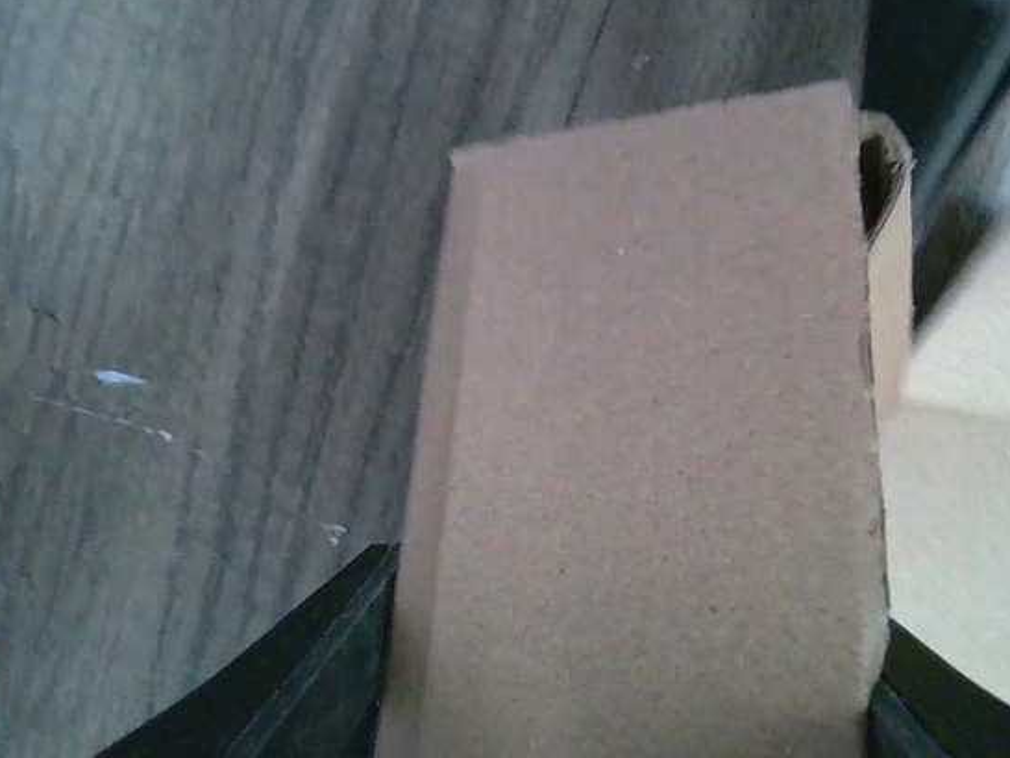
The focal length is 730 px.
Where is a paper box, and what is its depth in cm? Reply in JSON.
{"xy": [642, 572], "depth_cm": 6.1}
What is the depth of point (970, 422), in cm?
17.1
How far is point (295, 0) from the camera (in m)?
0.160
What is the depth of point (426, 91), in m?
0.163
